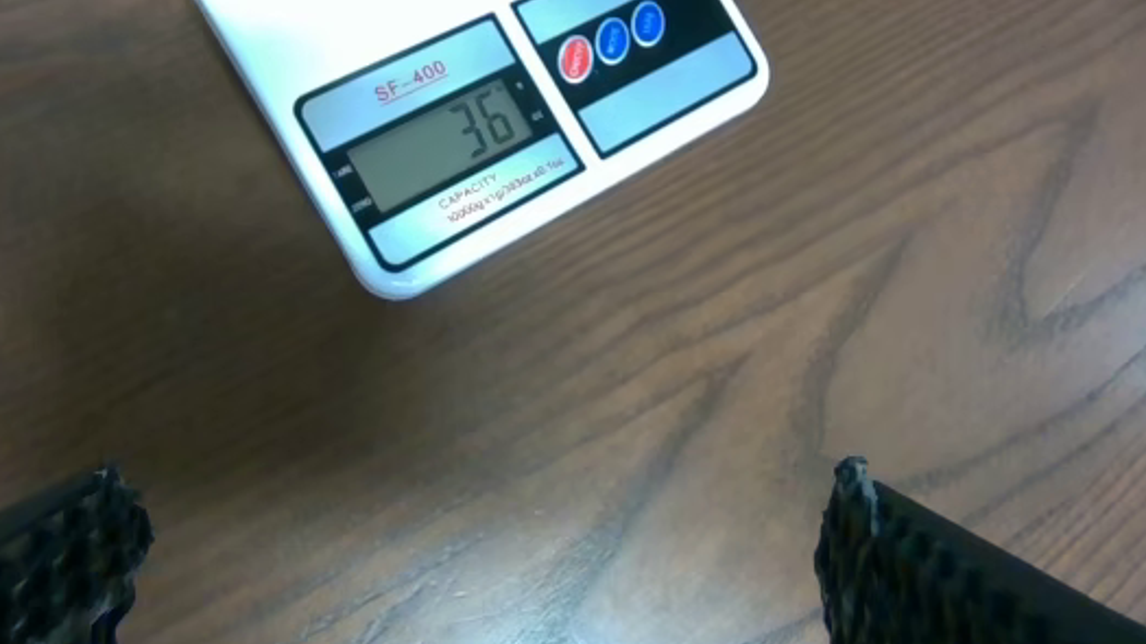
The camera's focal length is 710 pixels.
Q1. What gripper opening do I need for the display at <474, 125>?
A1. 0.020 m, roughly.

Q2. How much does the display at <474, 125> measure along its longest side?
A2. 0.050 m or so.

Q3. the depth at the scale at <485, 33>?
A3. It's 0.211 m away.

